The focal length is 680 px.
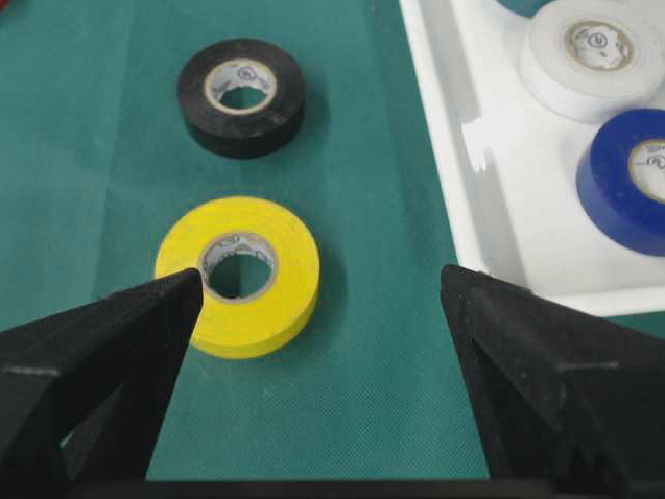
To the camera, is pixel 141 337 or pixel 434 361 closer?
pixel 141 337

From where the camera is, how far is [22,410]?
8.7 cm

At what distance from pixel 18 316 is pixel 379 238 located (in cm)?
18.1

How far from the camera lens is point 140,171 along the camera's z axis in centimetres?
37.4

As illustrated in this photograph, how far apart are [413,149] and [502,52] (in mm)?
87

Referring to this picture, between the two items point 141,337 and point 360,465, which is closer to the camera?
point 141,337

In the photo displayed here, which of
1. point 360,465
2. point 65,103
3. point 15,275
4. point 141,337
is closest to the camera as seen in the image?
point 141,337

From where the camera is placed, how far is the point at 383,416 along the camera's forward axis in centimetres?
31.2

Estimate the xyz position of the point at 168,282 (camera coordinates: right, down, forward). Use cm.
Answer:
(-3.4, 0.7, 14.3)

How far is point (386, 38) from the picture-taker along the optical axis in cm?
41.4

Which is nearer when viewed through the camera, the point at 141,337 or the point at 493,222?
the point at 141,337

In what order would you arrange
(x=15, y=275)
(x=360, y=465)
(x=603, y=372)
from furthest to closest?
(x=15, y=275) > (x=360, y=465) > (x=603, y=372)

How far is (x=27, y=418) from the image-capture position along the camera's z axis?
3.45 inches

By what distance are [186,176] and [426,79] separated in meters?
0.135

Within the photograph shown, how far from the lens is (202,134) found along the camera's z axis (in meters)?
0.363

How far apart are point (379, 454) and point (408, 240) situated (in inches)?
4.22

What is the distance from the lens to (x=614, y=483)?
8.2 cm

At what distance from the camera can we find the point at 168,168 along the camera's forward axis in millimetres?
374

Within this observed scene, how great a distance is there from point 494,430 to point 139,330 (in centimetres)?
6.7

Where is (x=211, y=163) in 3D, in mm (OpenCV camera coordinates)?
(-66, -46, 375)

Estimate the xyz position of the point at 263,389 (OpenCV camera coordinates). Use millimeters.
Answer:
(-32, 64, 318)

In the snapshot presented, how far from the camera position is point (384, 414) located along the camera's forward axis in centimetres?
31.2

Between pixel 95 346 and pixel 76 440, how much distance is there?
0.028 m
